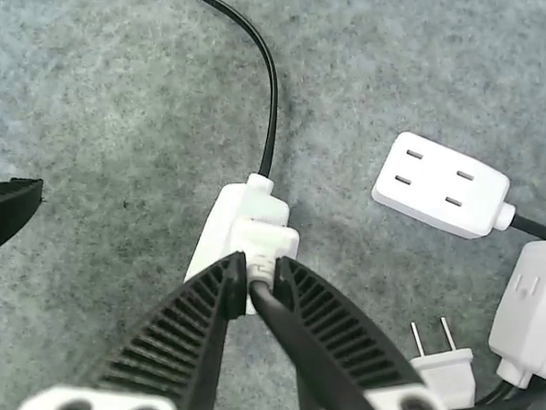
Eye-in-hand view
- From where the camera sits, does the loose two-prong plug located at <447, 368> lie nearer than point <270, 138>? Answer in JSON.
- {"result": true}
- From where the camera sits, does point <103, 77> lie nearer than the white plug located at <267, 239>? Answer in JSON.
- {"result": false}
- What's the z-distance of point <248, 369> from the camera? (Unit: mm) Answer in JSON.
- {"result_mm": 180}
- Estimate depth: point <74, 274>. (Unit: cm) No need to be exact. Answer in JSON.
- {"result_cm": 20}
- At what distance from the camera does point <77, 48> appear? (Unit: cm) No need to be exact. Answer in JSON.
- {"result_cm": 22}
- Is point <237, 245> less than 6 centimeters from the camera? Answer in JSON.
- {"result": false}
